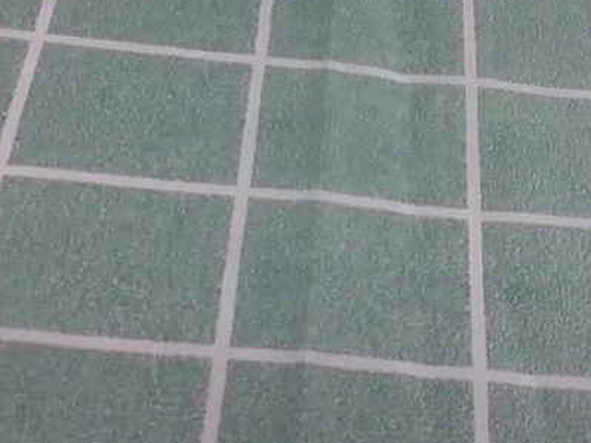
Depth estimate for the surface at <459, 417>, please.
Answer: 0.251 meters
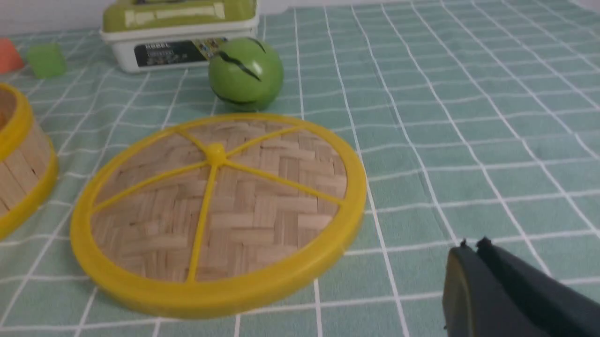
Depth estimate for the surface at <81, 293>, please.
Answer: 0.279 meters
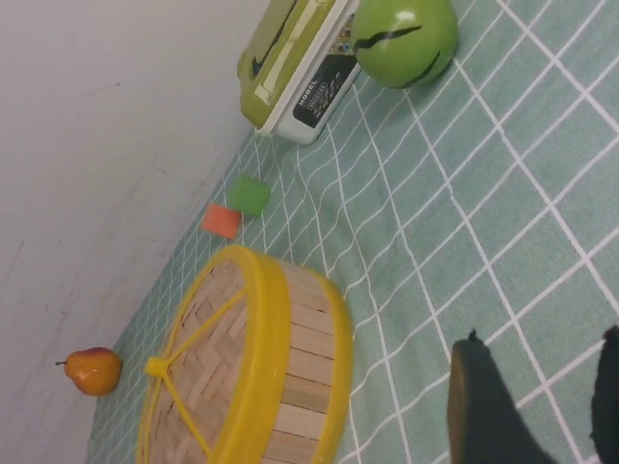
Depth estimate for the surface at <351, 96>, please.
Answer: 0.578 meters
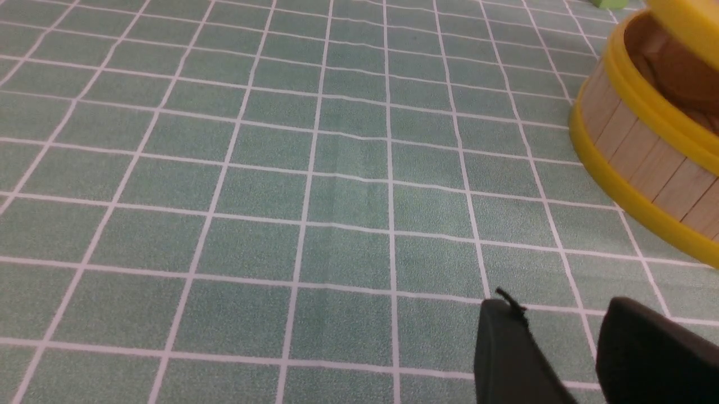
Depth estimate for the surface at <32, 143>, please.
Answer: 0.290 meters
